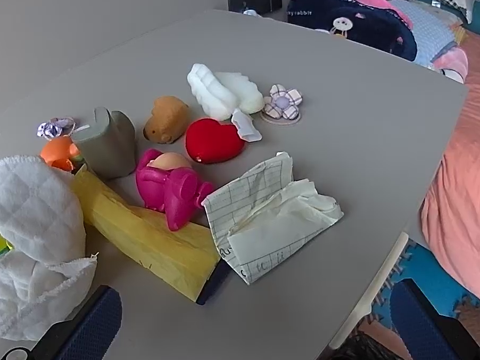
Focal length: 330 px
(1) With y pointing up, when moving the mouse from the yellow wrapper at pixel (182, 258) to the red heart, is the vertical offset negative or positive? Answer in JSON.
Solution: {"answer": "positive"}
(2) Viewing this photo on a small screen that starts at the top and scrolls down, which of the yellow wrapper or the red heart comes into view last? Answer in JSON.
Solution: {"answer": "the yellow wrapper"}
